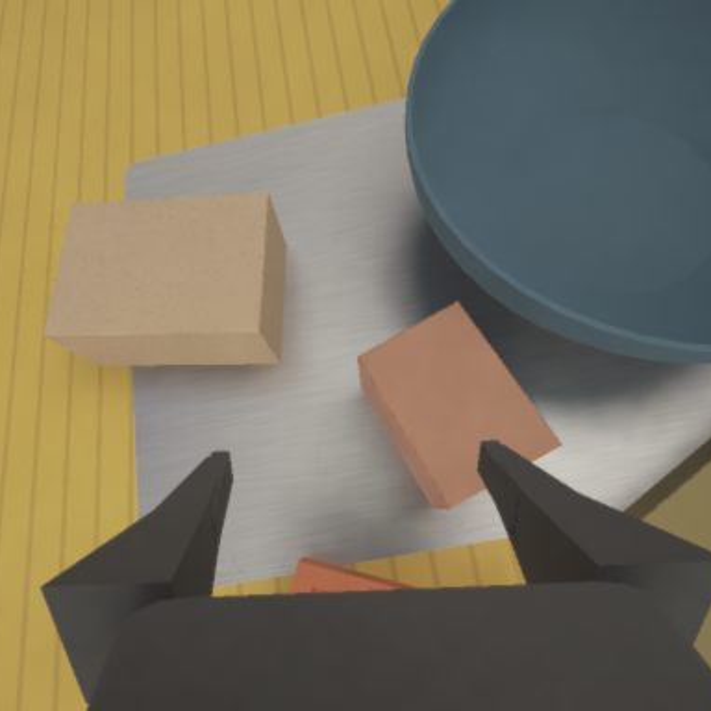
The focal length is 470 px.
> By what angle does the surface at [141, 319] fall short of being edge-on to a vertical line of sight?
90°.
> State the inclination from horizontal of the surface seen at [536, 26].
54°.
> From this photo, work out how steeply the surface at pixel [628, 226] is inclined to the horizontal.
0°.
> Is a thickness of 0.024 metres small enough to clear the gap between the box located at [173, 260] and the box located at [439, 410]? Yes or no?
Yes.
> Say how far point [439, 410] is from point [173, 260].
0.138 metres.
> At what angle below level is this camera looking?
72°.
